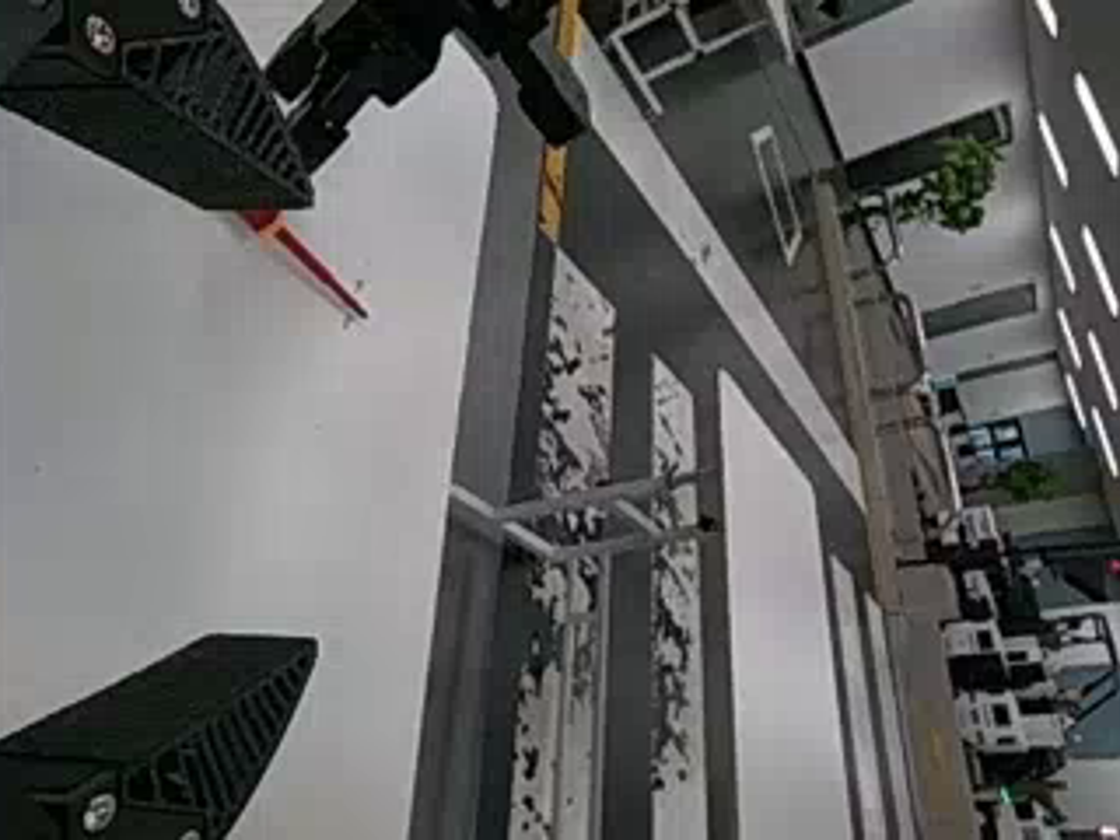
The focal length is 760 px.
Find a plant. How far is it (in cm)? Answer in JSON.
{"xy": [943, 201], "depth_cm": 800.1}
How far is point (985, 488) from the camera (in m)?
9.946
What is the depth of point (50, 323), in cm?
40.6
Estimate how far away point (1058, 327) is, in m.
9.195
